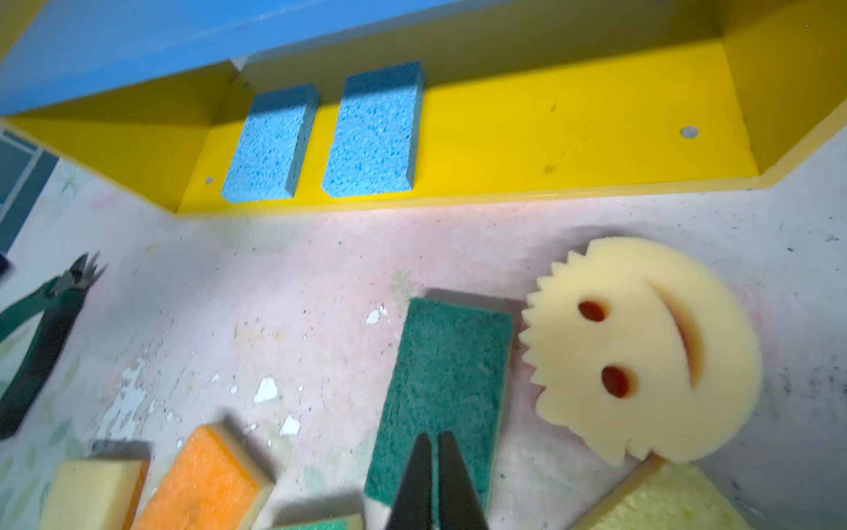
how much further does the gripper need to advance to be level with the dark green sponge at (445, 368)
In centimetres, please.
Answer:
7.9 cm
Would a move to the left bring the gripper in line with the dark green sponge at (445, 368)? (yes/no)
Answer:
No
